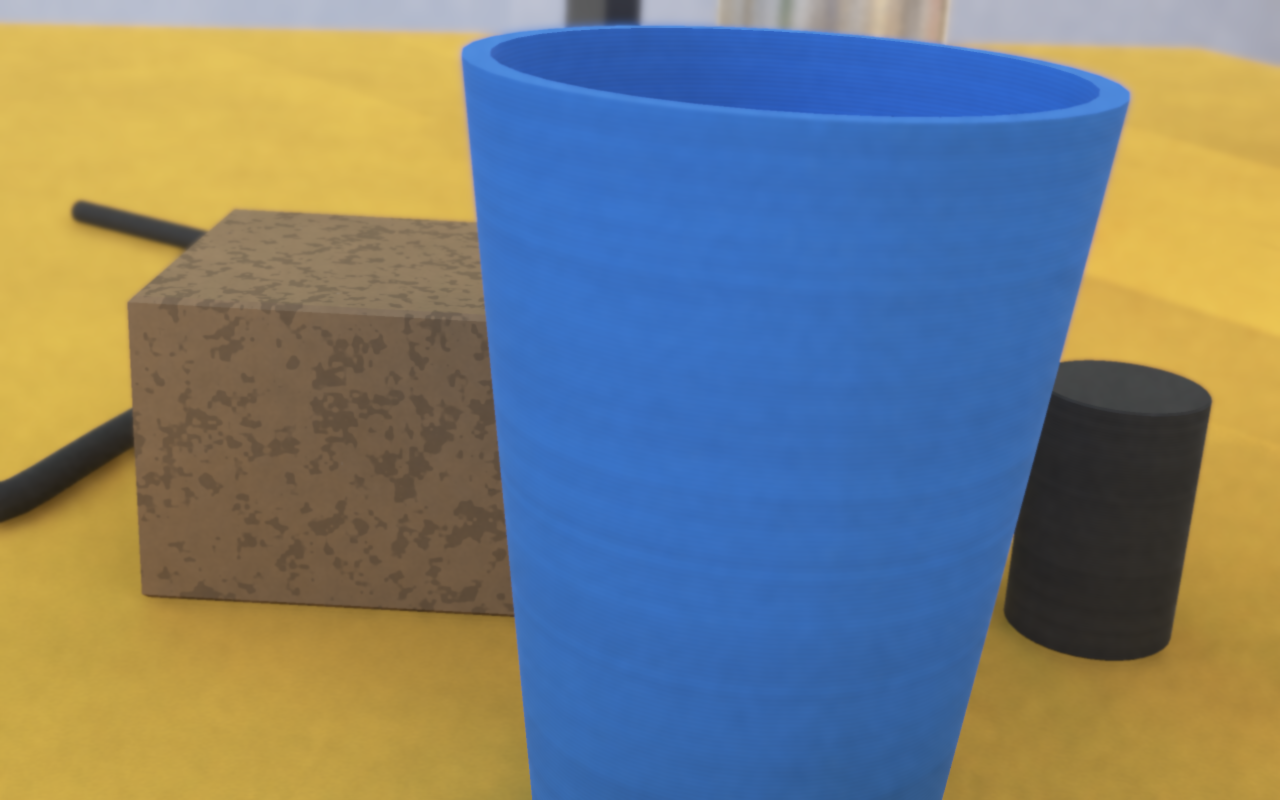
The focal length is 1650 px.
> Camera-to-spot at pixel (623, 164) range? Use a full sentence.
Along the camera's viewing axis, the spot at pixel (623, 164) is 146 millimeters out.
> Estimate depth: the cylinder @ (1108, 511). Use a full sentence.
Along the camera's viewing axis, the cylinder @ (1108, 511) is 237 millimeters out.
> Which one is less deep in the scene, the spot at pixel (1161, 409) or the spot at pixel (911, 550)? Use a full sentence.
Of the spot at pixel (911, 550) and the spot at pixel (1161, 409), the one nearer the lens is the spot at pixel (911, 550).
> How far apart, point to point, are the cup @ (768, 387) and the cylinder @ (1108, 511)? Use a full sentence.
A string stretched from the cup @ (768, 387) to the cylinder @ (1108, 511) would measure 104 millimeters.
